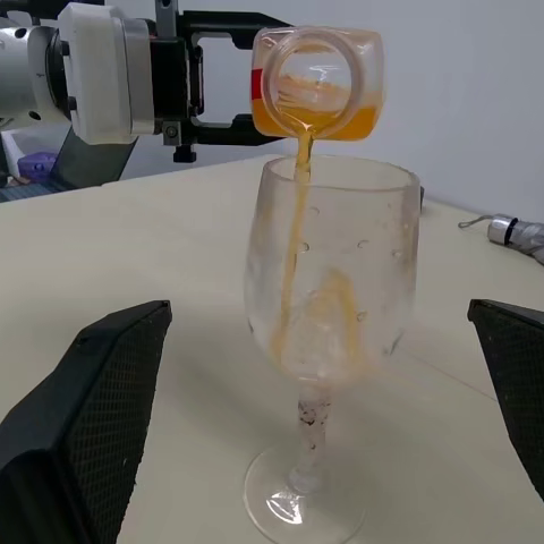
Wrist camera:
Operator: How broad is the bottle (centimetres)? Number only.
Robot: 5.1
